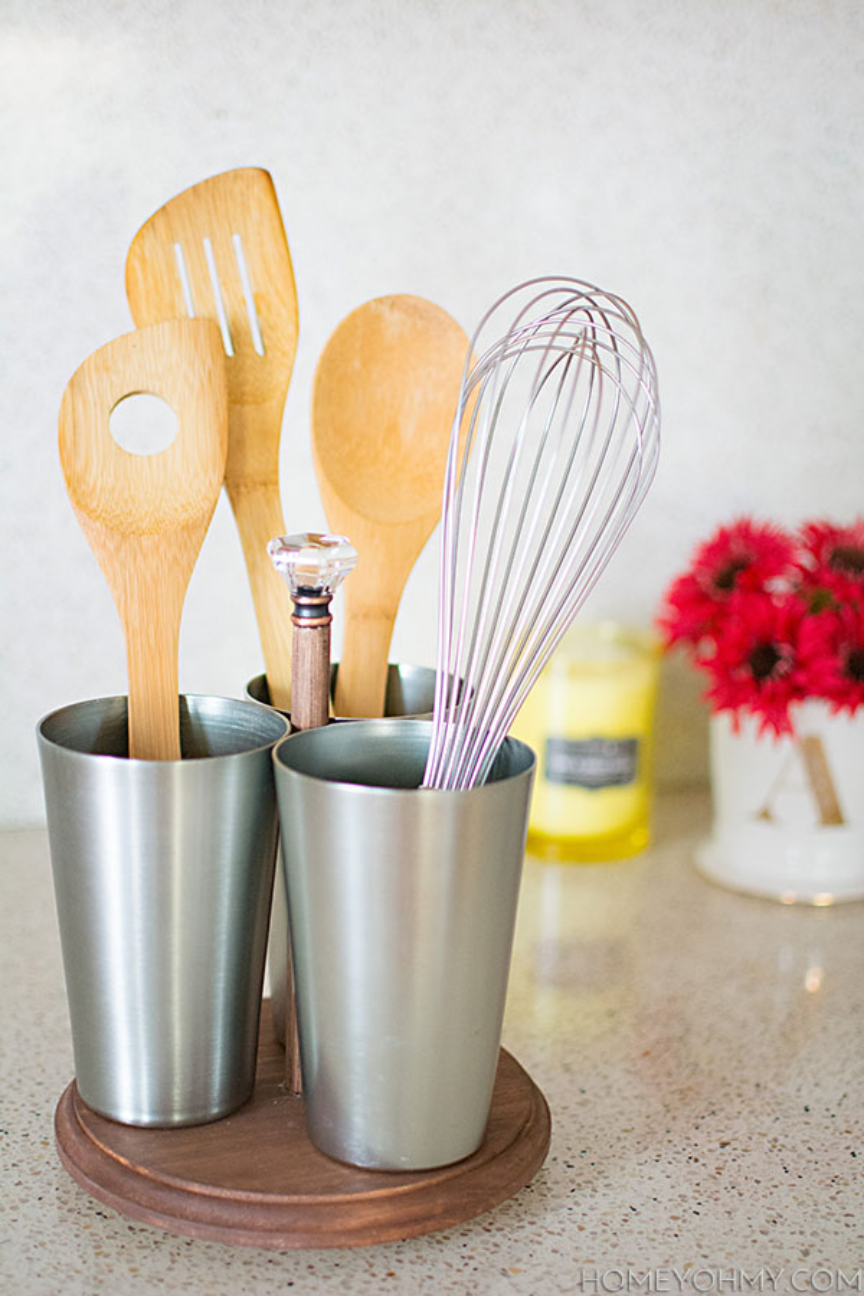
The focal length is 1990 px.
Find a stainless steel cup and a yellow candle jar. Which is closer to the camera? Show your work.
Stainless steel cup: at (399, 936), depth ≈ 63.7 cm
Yellow candle jar: at (594, 743), depth ≈ 103.9 cm
Depths: 63.7 < 103.9
Closer to the camera: stainless steel cup
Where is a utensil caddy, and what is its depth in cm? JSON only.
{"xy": [284, 1162], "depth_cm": 67.6}
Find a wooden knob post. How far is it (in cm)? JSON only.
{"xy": [307, 678], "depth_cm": 69.2}
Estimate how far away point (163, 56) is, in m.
0.968
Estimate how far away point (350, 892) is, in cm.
63.6
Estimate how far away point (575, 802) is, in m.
1.055
